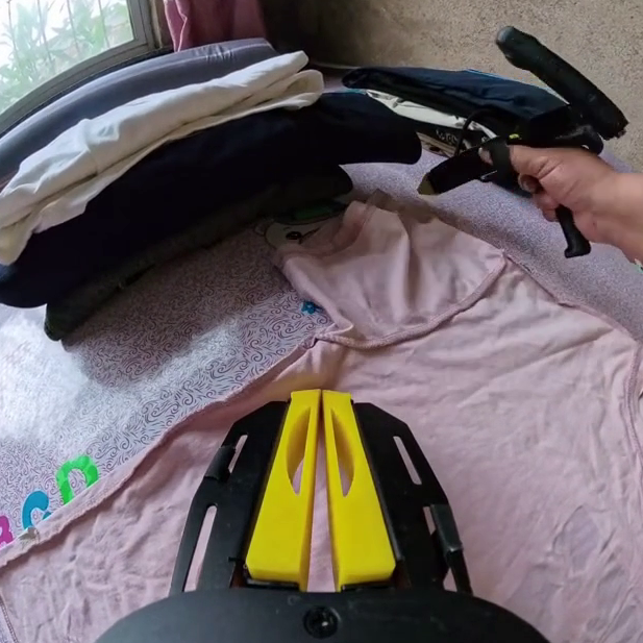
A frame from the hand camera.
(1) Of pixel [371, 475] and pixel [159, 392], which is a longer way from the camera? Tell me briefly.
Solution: pixel [159, 392]
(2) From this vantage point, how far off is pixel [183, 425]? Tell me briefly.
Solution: Estimated at 142 millimeters.
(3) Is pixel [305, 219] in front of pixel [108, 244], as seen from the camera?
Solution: No
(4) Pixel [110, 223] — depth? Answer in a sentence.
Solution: The camera is 180 millimeters from pixel [110, 223].
